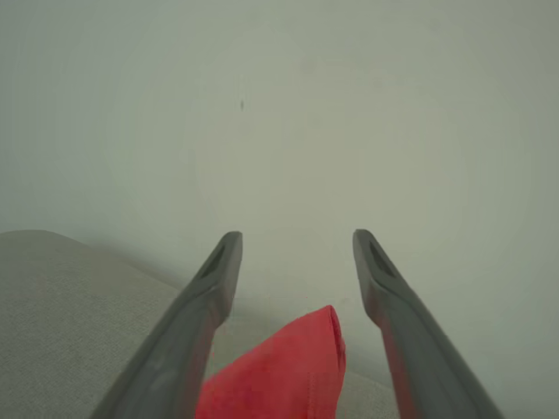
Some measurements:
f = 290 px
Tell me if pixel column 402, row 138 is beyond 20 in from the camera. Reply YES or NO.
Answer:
NO.
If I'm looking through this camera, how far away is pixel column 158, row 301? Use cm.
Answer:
Looks like 37.2 cm.
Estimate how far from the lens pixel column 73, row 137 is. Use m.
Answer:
Pixel column 73, row 137 sits about 0.603 m away.
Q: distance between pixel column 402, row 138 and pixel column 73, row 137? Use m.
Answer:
About 0.620 m, straight-line.
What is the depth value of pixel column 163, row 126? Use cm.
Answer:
That's 47.8 cm.
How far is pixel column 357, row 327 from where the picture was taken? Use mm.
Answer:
The camera is 408 mm from pixel column 357, row 327.
